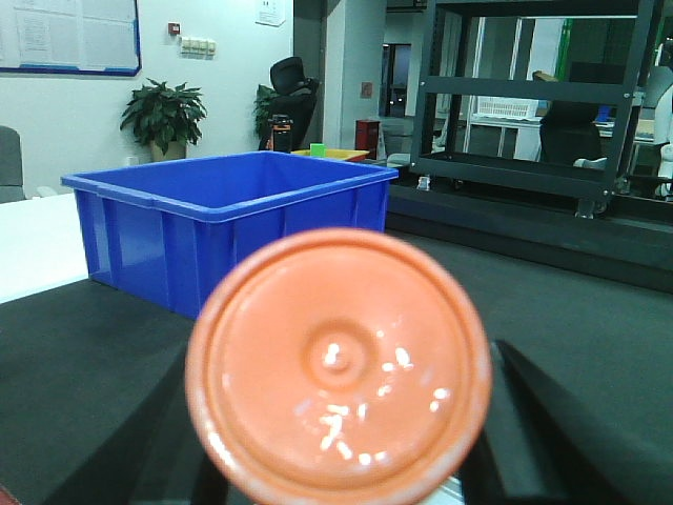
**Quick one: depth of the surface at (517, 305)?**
approximately 833 millimetres

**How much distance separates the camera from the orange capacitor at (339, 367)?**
approximately 94 millimetres

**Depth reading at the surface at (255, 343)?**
approximately 95 millimetres

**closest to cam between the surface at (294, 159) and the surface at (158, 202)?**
the surface at (158, 202)

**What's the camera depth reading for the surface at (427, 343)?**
approximately 94 millimetres

